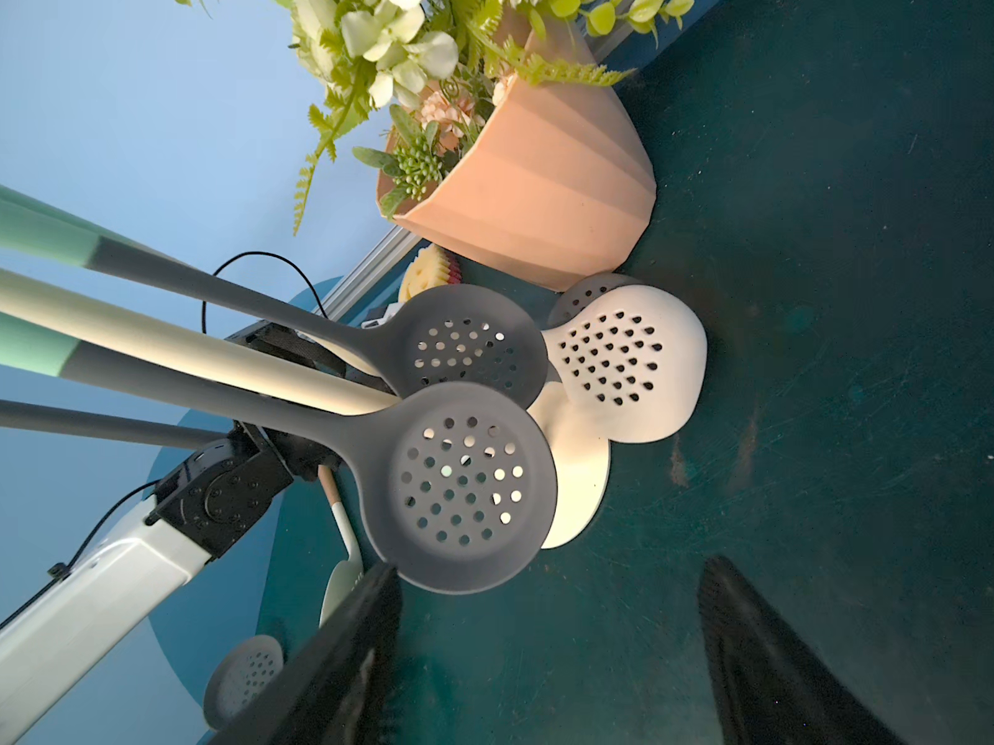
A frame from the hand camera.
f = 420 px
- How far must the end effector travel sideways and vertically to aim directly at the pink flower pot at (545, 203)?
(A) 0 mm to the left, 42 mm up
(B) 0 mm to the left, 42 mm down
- A
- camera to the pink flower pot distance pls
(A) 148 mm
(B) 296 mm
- B
